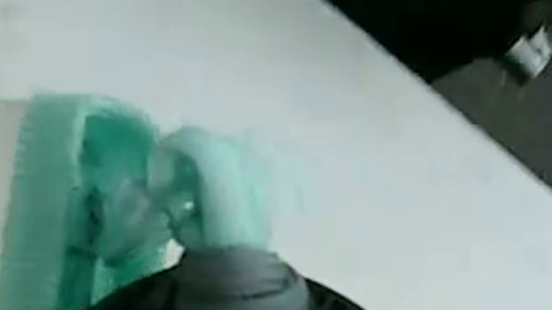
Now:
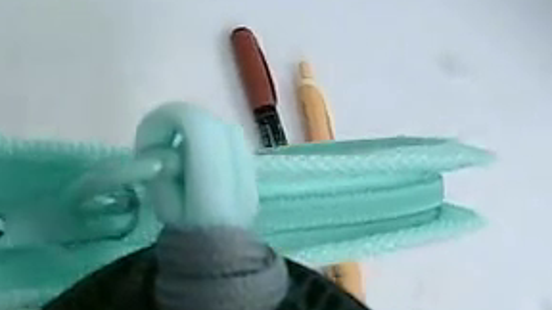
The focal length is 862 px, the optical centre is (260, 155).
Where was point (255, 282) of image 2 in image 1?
moved
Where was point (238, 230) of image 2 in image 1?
moved
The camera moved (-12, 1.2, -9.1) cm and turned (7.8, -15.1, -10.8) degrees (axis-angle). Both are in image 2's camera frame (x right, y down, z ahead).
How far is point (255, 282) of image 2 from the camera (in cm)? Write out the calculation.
Same point in image 1: it moved, so can't triangulate
Depth ≈ 12.2 cm
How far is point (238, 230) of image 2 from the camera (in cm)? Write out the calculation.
Same point in image 1: it moved, so can't triangulate
Depth ≈ 12.7 cm
